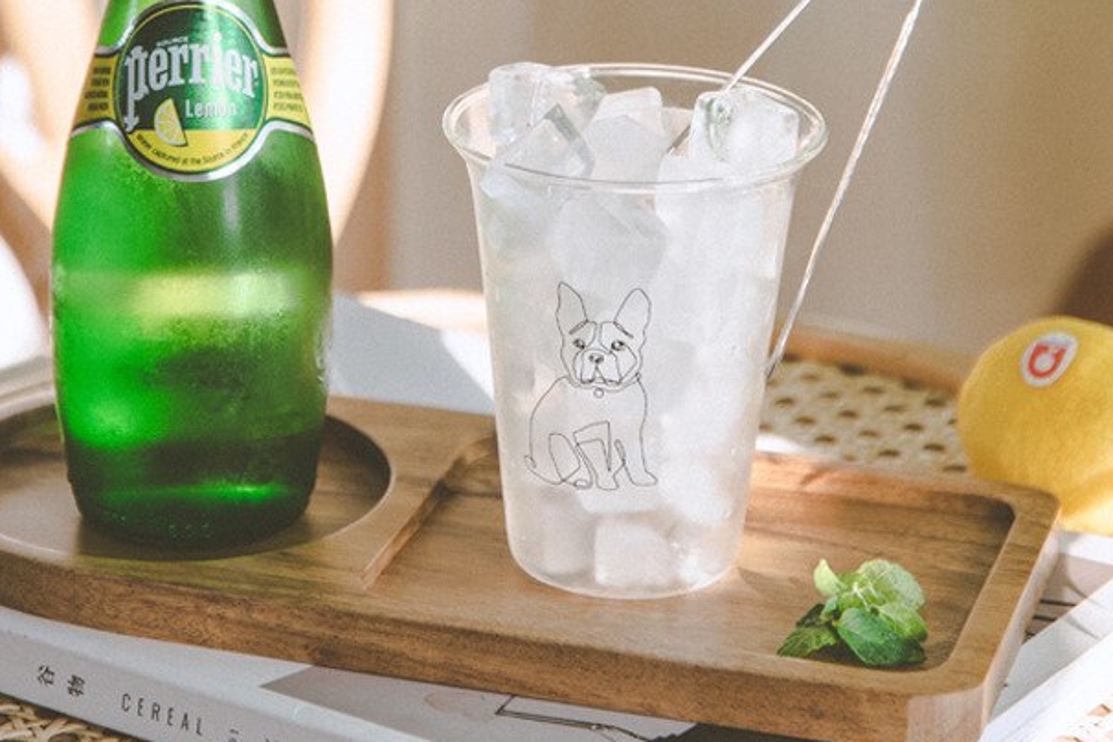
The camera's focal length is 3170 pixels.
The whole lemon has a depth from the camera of 0.91 metres.
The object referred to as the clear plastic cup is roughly 0.13 metres long.
